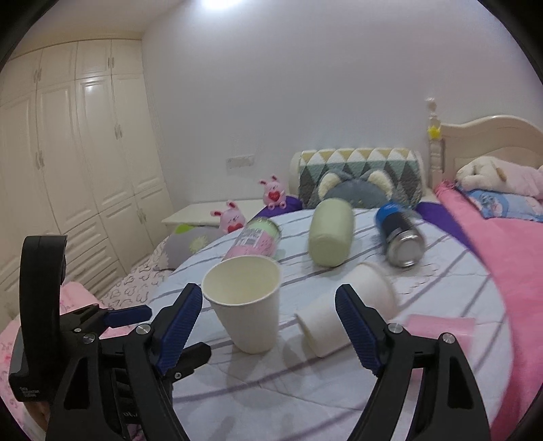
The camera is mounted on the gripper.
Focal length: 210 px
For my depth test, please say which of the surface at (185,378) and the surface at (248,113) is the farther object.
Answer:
The surface at (248,113)
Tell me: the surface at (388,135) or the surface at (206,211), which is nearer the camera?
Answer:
The surface at (388,135)
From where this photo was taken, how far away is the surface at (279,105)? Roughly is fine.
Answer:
110 cm
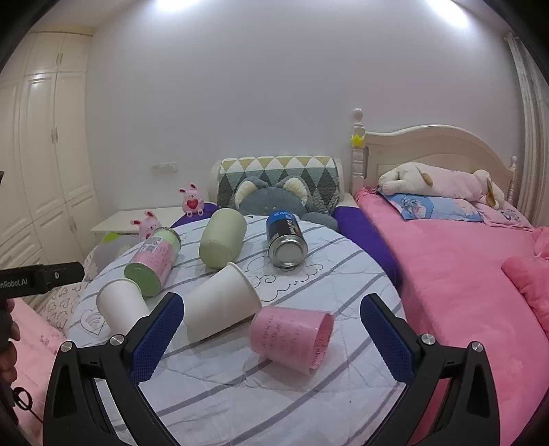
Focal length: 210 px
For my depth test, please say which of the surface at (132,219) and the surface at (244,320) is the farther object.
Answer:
The surface at (132,219)
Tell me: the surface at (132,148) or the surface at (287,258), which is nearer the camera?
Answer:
The surface at (287,258)
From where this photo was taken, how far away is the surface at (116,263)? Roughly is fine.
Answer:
37 cm
